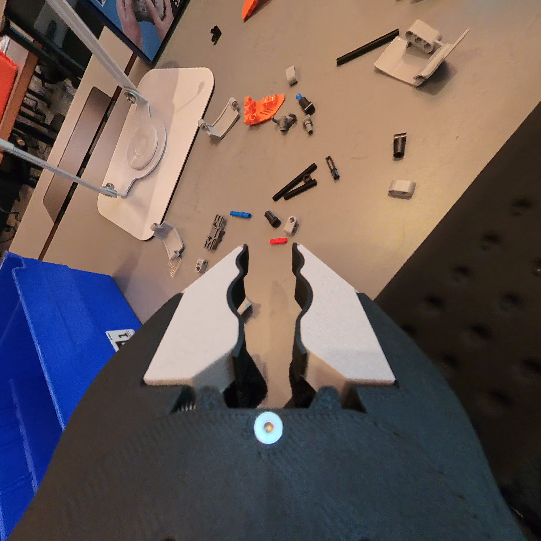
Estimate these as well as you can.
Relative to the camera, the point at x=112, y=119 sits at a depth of 15 inches.
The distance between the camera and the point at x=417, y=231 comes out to 6 inches.
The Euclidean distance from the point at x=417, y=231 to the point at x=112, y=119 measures 19 inches.
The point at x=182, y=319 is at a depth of 3 inches.
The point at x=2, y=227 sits 54 inches from the camera.
